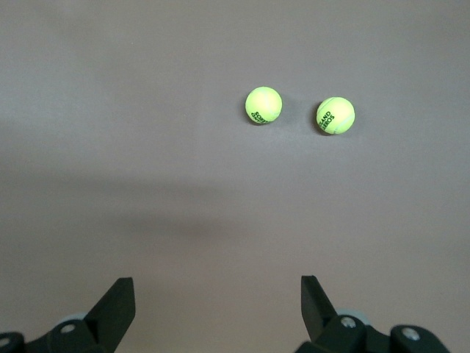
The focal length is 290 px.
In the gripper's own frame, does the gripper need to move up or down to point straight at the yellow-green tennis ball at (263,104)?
The gripper should go up.
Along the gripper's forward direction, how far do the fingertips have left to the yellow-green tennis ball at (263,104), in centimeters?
Around 36.7 centimeters to go.
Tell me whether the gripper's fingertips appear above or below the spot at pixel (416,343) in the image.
The gripper's fingertips appear above the spot at pixel (416,343) in the image.
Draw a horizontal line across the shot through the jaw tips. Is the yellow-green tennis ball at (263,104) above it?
Yes.
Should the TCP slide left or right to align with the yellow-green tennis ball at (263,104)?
Right, no doubt.
